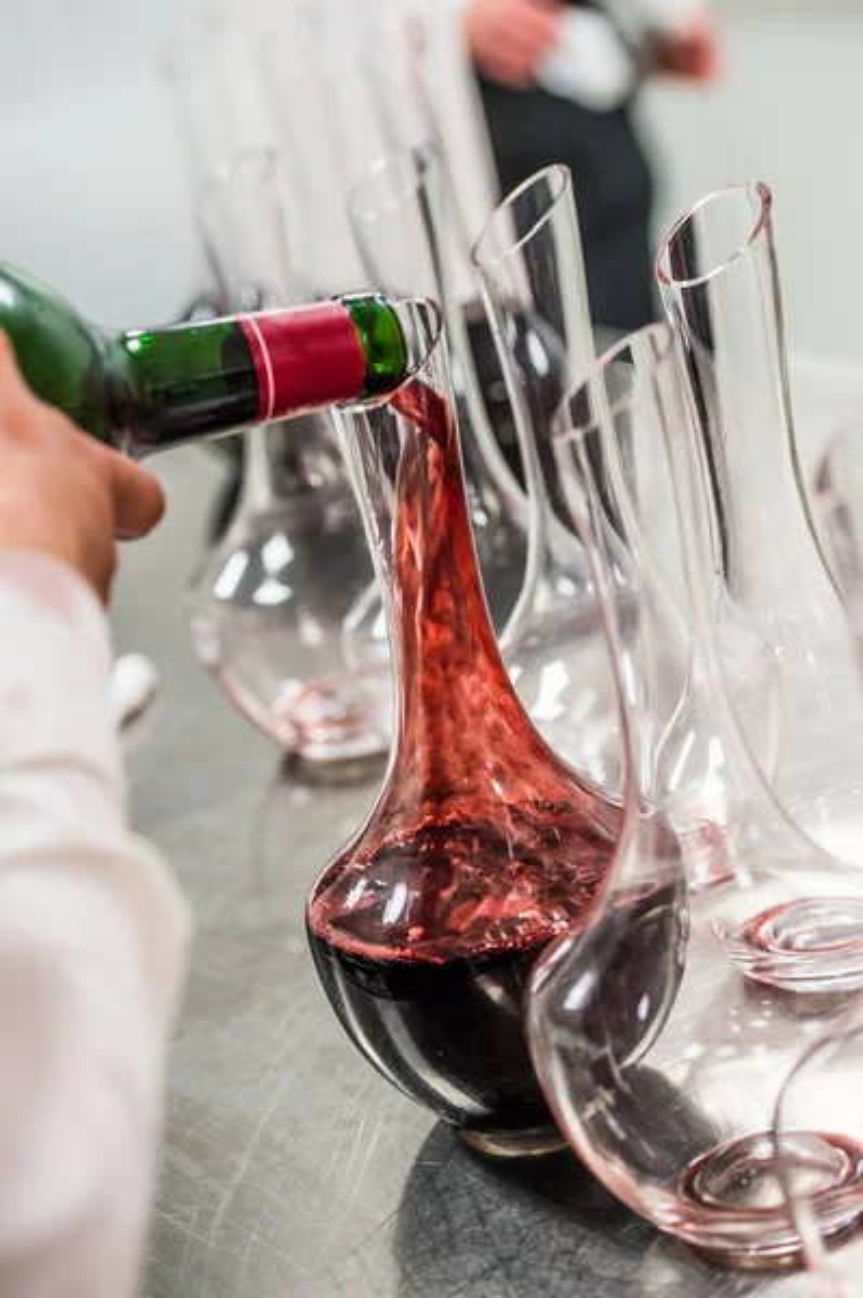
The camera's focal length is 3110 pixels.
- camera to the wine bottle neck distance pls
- approximately 927 millimeters
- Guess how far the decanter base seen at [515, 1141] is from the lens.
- approximately 902 millimeters
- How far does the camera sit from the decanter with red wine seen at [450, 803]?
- approximately 893 millimeters
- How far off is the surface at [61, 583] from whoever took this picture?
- approximately 794 millimeters
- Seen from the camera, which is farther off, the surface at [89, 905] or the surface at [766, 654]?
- the surface at [766, 654]
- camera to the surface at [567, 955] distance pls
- approximately 830 millimeters
